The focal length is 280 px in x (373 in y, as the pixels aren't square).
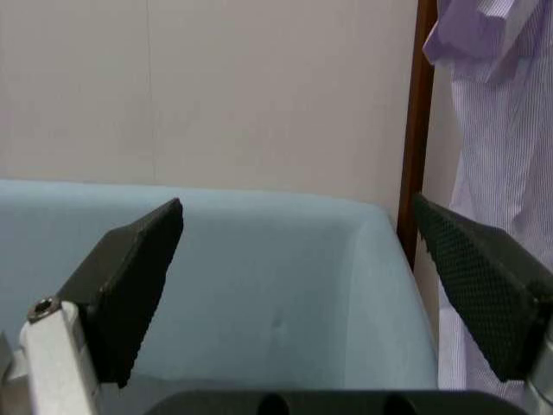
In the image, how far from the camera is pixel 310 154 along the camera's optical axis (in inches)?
28.42

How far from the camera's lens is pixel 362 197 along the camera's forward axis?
71.9cm

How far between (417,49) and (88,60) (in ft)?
2.836

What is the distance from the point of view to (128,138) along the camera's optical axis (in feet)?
2.535

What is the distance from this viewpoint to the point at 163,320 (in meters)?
0.757

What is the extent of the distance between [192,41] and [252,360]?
2.137ft

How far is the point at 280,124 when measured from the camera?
28.54 inches

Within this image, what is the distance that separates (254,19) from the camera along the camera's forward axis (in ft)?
2.327

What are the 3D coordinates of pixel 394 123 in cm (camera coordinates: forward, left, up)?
(69.6, -30.0, 16.1)

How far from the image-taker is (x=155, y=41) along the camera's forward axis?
74.2 cm

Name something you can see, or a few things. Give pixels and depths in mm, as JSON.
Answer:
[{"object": "rack post", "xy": [419, 130], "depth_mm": 695}]

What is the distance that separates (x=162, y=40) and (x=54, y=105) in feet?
1.133

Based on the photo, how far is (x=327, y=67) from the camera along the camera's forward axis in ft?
2.304

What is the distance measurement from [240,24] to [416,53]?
0.441 m

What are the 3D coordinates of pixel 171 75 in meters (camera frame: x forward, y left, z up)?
(0.746, 0.274, 0.268)
